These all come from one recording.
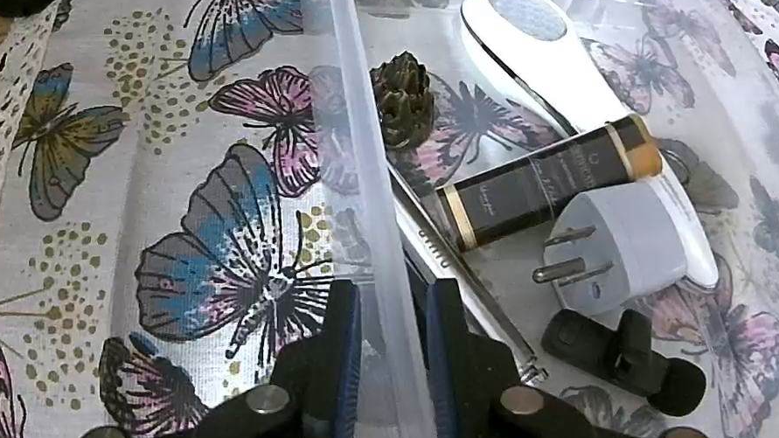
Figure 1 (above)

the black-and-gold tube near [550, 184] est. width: 2.1 centimeters
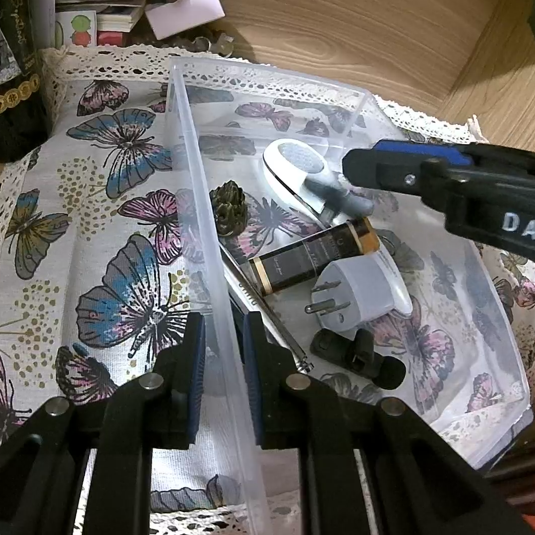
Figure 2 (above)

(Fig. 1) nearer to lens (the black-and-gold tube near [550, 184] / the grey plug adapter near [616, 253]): The grey plug adapter
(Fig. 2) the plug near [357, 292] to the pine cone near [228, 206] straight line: 8.8 centimeters
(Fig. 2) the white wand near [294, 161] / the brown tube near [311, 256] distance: 6.6 centimeters
